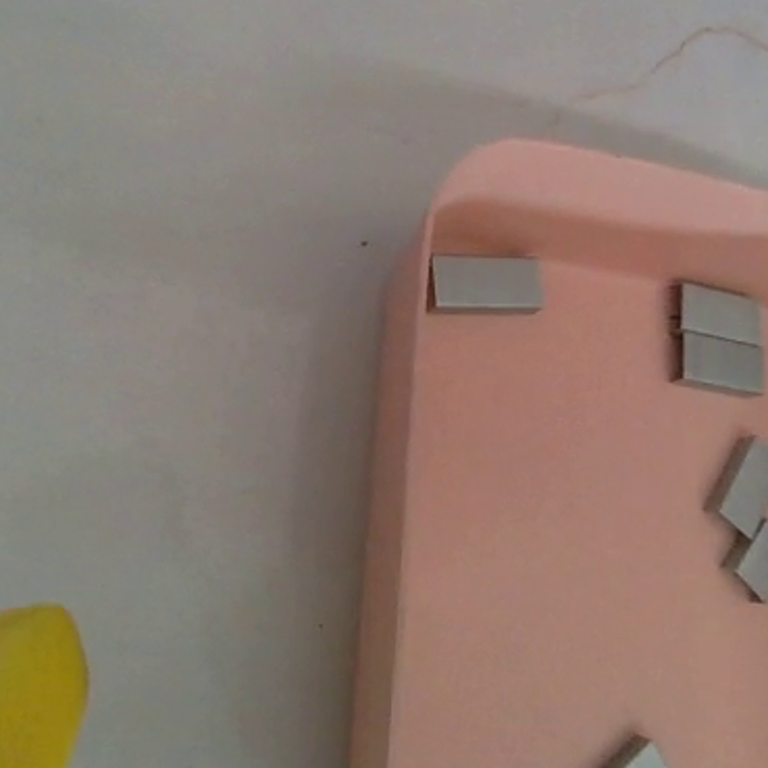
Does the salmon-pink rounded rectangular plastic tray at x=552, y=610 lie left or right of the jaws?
right
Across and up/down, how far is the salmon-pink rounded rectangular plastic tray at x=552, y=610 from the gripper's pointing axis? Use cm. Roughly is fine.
3 to the right / 6 down
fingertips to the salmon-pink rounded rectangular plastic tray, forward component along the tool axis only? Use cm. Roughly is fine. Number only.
7
